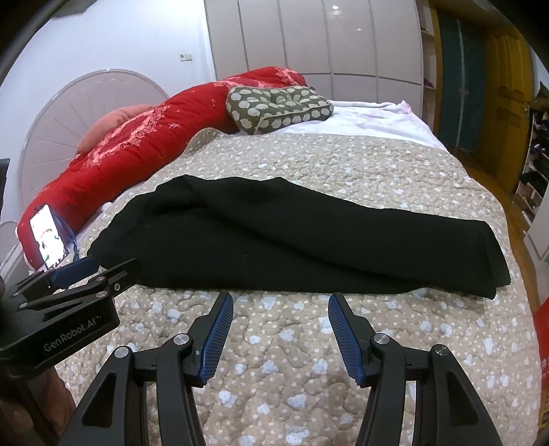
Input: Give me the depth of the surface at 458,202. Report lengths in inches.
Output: approx. 10 in
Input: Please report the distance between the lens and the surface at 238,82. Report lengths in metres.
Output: approx. 0.76 m
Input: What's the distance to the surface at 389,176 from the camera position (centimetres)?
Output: approx. 34 cm
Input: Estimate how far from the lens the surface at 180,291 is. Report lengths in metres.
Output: approx. 0.20 m
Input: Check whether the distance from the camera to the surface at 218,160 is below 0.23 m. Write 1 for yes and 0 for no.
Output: 0
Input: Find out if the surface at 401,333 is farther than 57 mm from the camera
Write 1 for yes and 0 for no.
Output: 1
